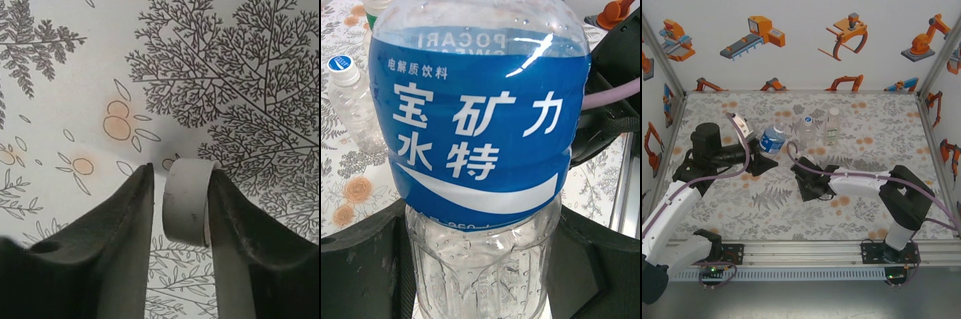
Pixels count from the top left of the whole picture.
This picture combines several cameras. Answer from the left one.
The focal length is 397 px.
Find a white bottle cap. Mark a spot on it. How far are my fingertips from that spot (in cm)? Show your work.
Where the fingertips would meet: at (180, 175), depth ≈ 14.9 cm
White bottle cap: at (186, 202), depth ≈ 13.7 cm
Ahead = object depth − fingertip depth = 13.7 − 14.9 = -1.2 cm
Right of the fingertips ≈ 0.2 cm
Down from the fingertips ≈ 0.8 cm
Total distance = √(ahead² + right² + down²) = √((-1.2)² + 0.2² + 0.8²) = 1.5 cm
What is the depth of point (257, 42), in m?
0.129
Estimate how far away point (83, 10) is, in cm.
13.3
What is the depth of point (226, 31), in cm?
12.9
